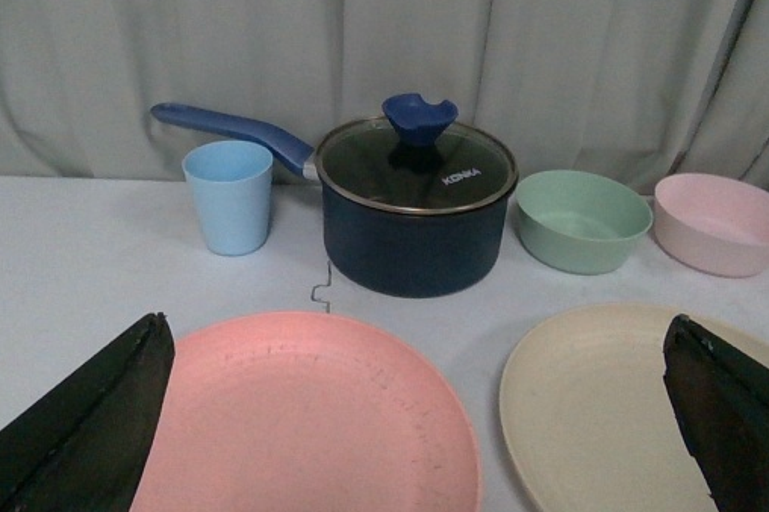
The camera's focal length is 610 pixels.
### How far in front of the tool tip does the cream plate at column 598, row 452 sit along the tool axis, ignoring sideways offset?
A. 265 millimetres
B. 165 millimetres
B.

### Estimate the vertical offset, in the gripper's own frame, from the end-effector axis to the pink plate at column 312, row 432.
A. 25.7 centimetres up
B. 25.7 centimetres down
B.

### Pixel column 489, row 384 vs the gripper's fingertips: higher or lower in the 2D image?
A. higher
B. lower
B.

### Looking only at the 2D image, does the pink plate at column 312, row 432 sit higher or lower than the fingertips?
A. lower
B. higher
A.

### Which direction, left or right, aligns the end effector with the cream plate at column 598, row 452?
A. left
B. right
B.

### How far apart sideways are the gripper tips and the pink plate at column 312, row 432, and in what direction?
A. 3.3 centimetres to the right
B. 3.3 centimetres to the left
B.

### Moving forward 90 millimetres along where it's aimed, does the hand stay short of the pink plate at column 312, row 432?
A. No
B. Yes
B.

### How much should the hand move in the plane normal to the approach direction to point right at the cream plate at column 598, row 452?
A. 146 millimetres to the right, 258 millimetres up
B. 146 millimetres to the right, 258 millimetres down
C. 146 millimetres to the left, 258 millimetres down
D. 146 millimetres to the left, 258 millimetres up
B.

